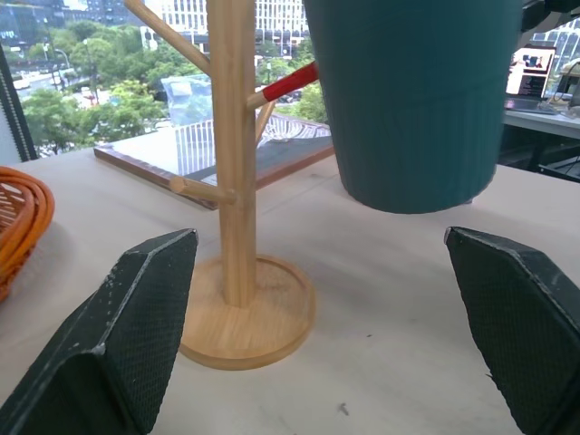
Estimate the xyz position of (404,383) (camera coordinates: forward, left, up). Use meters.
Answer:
(0.222, -0.072, -0.103)

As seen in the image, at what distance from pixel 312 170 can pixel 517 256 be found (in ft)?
1.615

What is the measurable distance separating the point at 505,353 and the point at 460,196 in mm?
116

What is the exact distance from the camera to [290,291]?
28.4cm

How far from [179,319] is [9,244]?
0.794ft

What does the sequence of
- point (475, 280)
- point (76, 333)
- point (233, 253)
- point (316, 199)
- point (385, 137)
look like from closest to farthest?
point (76, 333) < point (475, 280) < point (385, 137) < point (233, 253) < point (316, 199)

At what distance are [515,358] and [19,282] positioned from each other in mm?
337

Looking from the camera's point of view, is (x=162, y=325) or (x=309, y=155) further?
(x=309, y=155)

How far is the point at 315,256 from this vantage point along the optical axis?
0.342 meters

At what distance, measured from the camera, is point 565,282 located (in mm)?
64

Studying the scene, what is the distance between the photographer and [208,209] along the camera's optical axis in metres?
0.422

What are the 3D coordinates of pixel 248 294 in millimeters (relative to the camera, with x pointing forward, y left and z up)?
(268, 31, -57)

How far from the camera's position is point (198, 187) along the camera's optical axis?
0.197 metres

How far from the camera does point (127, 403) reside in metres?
0.061

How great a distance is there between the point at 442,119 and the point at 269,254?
224mm

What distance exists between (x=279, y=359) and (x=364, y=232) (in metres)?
0.193

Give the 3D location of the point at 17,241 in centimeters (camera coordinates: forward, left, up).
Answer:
(25.7, 19.8, -1.6)

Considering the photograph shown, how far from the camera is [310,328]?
25.9 cm

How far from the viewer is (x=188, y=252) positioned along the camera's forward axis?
9.4 centimetres

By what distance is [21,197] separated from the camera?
32.5 centimetres

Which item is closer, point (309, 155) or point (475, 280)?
point (475, 280)

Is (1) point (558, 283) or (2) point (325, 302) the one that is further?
(2) point (325, 302)

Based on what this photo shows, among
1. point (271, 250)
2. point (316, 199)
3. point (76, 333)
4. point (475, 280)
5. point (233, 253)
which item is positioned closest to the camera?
point (76, 333)
